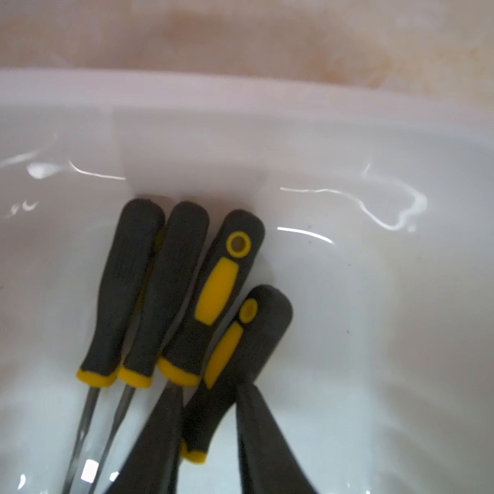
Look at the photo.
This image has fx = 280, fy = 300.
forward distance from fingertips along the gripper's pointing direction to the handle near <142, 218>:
26 mm.
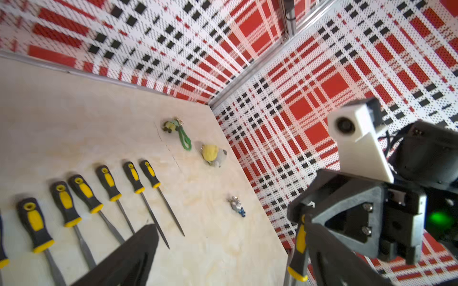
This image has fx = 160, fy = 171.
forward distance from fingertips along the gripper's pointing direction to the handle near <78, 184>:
124 mm.
